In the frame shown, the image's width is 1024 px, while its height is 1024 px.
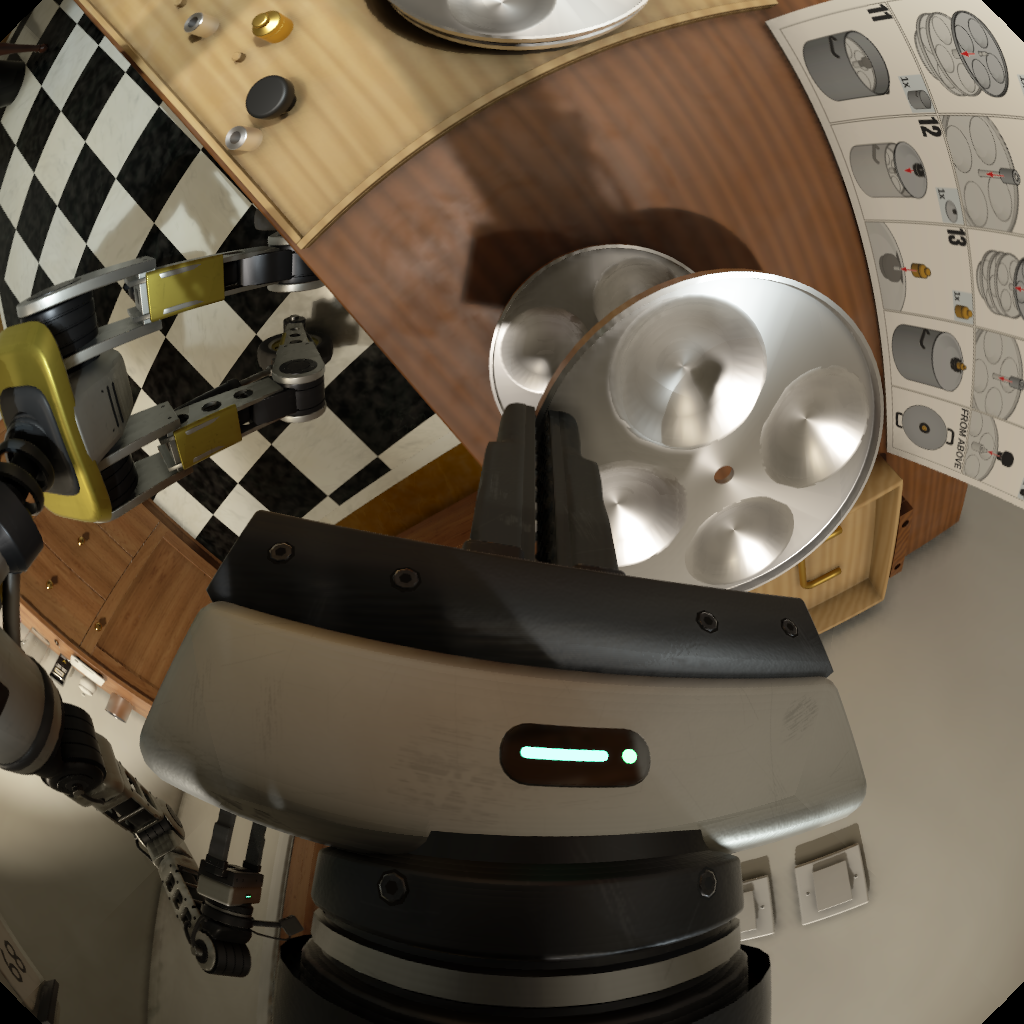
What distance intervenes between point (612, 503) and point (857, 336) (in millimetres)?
131

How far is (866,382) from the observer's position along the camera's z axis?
0.126 metres

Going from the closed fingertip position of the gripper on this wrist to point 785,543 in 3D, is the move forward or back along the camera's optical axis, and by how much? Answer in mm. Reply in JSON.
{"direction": "forward", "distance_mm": 38}

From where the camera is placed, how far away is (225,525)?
1.517m

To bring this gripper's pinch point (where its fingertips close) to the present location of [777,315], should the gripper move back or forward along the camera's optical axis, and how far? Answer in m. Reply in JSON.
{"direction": "back", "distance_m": 0.035}

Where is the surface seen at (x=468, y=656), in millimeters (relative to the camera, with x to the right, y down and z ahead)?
(-6, 20, 54)

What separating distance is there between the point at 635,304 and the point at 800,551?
166mm

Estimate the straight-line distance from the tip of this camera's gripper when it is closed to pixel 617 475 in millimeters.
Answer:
44

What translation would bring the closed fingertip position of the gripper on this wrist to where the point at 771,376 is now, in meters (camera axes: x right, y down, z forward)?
(0.089, -0.021, -0.019)

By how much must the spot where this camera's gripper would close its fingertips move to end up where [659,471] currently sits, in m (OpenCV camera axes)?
(0.051, 0.013, 0.012)

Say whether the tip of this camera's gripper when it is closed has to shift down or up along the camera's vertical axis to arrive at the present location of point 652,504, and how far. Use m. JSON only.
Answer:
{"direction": "down", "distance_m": 0.026}

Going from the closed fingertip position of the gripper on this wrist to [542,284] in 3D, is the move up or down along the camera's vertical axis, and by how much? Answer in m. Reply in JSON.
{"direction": "up", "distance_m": 0.109}

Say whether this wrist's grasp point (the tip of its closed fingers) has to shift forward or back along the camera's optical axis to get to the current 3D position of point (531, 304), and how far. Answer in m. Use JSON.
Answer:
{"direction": "forward", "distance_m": 0.088}

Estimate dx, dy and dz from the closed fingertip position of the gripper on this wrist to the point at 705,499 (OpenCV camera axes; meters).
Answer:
(0.076, 0.024, 0.020)

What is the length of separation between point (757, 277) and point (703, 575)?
0.492 feet

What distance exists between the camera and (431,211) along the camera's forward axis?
0.223 metres

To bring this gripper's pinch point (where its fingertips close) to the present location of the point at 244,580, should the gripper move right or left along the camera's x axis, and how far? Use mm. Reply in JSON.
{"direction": "left", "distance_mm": 48}

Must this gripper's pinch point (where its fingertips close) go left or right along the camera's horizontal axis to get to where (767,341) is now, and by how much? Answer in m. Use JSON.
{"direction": "right", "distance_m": 0.083}

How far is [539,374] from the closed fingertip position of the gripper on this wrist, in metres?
0.143

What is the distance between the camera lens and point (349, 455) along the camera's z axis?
1296 mm
